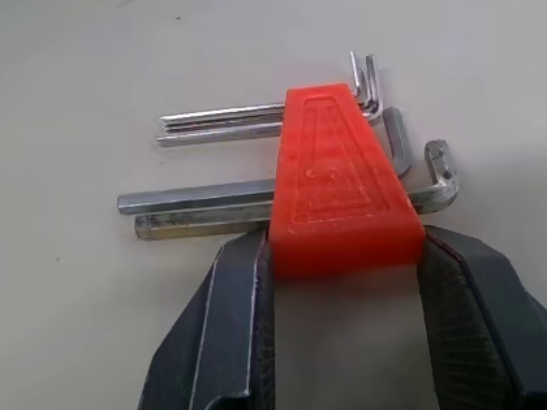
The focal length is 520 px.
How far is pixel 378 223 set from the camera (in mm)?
89

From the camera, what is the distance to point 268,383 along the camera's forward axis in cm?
7.4

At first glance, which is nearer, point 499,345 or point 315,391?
point 499,345

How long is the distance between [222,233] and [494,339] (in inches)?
2.43

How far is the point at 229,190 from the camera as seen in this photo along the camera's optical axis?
0.113m

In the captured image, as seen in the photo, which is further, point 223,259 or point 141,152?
point 141,152

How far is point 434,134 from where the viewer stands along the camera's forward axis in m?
0.122

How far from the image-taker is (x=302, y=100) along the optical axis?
12.4cm

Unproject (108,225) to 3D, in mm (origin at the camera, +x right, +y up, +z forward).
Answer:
(-36, -5, 114)

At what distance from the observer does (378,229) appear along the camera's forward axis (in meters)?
0.088

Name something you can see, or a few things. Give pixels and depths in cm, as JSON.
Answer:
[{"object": "hex key holder", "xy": [336, 180], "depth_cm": 9.8}]

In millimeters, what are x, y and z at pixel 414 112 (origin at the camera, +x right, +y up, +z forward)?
(34, 22, 126)

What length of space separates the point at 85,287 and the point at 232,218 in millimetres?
34

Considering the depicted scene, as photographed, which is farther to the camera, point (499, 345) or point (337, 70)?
point (337, 70)

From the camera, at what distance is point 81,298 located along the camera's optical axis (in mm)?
104

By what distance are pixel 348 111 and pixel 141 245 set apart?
5.3 centimetres

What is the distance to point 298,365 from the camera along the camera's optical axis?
0.093m
